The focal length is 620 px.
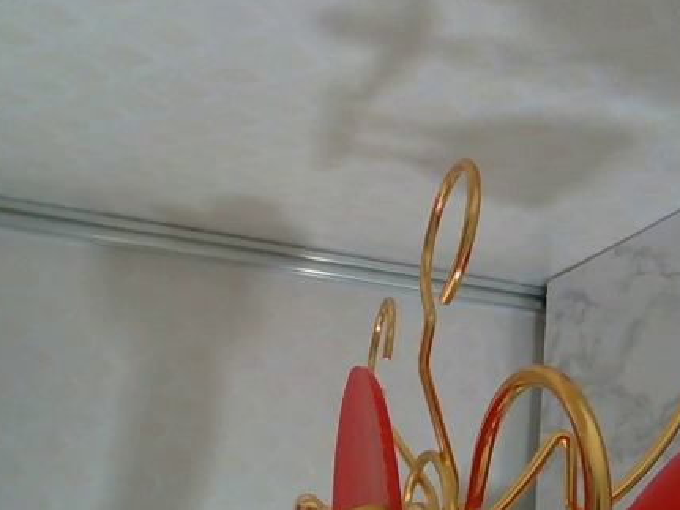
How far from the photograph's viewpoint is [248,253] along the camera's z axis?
0.843 m

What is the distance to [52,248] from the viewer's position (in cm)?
83.8

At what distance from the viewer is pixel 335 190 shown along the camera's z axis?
0.623m

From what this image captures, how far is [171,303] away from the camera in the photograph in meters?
0.836

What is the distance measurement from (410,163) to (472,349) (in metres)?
0.421

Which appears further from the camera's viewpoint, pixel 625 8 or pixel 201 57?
pixel 201 57

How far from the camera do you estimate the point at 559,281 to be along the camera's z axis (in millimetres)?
799

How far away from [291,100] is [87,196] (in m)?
0.393

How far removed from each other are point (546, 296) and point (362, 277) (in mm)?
273

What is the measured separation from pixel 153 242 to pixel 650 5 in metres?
0.660

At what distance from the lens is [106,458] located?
77.2 centimetres

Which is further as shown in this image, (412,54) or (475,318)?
(475,318)

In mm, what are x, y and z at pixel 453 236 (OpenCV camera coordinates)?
(131, -22, 710)

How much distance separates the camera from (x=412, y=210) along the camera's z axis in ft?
2.129

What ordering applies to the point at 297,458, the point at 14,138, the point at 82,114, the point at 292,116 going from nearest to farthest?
the point at 292,116 < the point at 82,114 < the point at 14,138 < the point at 297,458

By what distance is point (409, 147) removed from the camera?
51.2 cm

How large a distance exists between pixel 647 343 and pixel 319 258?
0.438 m

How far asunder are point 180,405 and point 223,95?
0.468m

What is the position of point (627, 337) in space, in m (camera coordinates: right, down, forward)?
(0.295, 0.084, 0.611)

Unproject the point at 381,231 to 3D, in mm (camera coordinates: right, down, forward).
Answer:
(49, -27, 735)

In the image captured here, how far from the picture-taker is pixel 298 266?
854 mm

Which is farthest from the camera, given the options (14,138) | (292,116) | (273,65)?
(14,138)

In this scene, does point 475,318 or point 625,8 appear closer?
point 625,8
